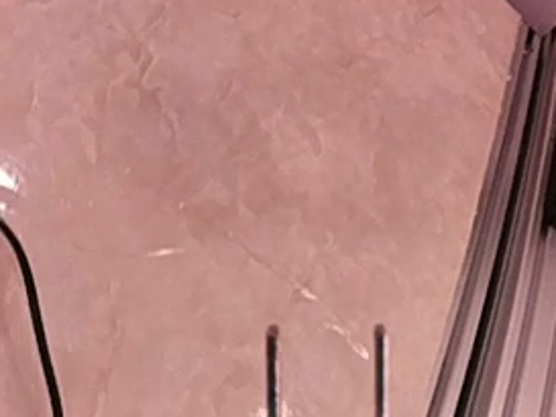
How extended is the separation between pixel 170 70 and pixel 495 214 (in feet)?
0.78

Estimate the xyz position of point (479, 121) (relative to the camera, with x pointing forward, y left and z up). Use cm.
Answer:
(51.2, -14.7, 6.5)

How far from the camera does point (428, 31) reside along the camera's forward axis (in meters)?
0.53

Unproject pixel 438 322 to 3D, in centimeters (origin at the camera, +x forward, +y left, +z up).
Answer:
(38.8, -8.9, -6.3)

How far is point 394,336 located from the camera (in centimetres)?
36.4

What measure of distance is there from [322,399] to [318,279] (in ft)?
0.20

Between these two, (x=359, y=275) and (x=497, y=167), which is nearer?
(x=359, y=275)

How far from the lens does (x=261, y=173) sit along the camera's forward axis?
36.7 cm

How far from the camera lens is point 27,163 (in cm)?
29.6

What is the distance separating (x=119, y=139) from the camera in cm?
32.8

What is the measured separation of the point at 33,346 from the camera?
26.1 cm

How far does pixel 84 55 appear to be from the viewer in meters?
0.34

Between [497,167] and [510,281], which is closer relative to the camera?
[510,281]

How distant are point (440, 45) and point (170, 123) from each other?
0.27 meters

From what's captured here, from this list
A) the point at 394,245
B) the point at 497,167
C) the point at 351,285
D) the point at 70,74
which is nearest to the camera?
the point at 70,74

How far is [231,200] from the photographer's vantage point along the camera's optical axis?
1.140 feet

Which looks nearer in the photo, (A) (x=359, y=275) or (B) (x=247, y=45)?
(A) (x=359, y=275)

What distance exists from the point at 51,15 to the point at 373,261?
21.0 centimetres

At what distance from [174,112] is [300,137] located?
0.08 m

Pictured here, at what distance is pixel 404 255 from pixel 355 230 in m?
0.03

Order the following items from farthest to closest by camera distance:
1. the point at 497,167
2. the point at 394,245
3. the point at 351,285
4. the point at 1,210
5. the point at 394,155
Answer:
the point at 497,167 > the point at 394,155 > the point at 394,245 > the point at 351,285 > the point at 1,210

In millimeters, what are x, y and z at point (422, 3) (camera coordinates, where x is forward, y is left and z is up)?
(547, -113, 163)

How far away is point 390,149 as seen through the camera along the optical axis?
43.4 cm
